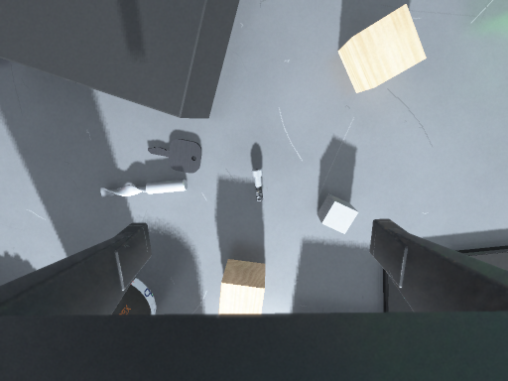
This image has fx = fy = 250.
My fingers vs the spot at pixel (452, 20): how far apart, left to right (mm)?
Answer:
Should be 133 mm right.
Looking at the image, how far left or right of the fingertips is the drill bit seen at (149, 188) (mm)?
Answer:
91 mm left or so.
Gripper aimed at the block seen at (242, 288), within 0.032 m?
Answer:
No
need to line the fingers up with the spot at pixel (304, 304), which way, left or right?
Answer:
right
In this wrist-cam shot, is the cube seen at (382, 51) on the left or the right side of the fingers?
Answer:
I'm going with right.
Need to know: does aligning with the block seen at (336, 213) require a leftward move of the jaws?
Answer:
No
